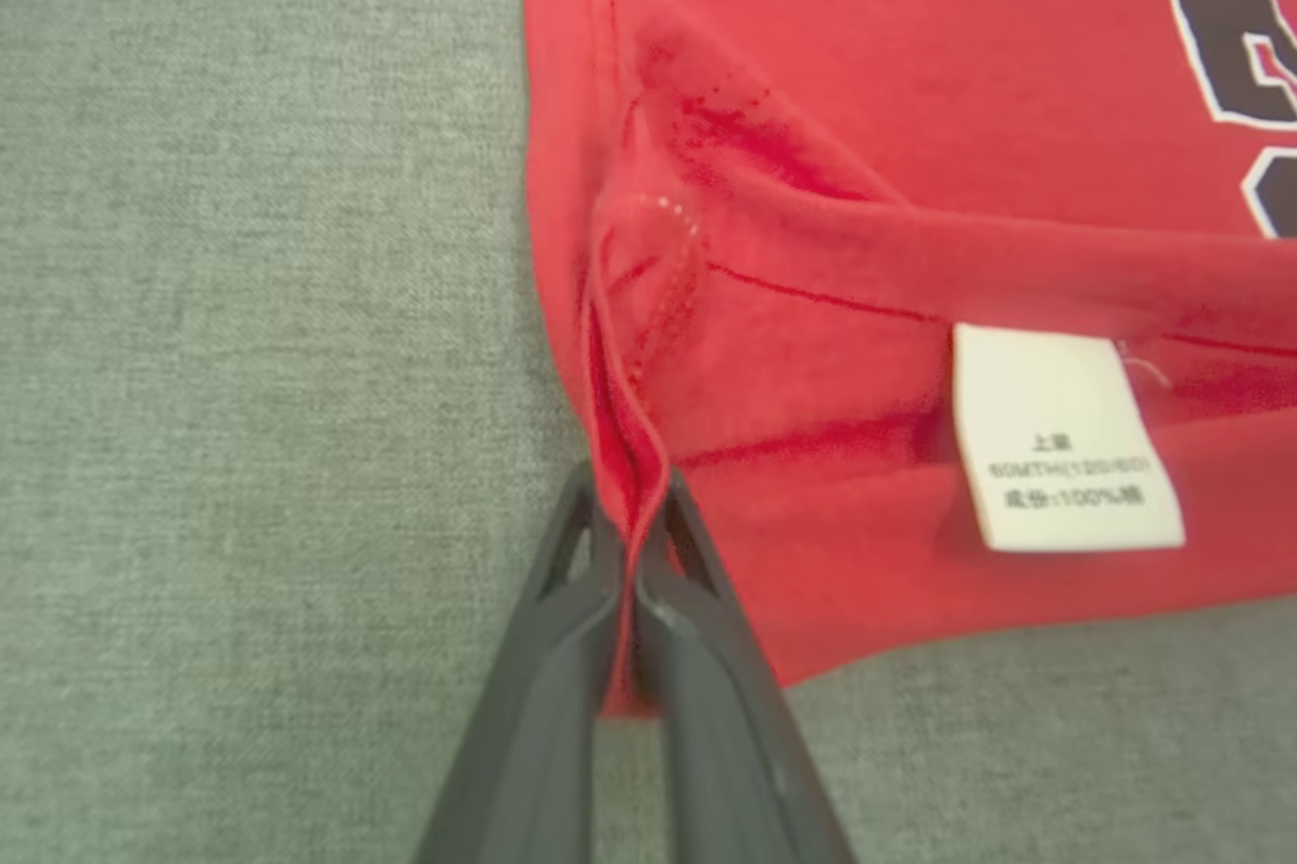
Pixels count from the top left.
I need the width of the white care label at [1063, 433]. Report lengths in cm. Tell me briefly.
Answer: Maybe 2.8 cm.
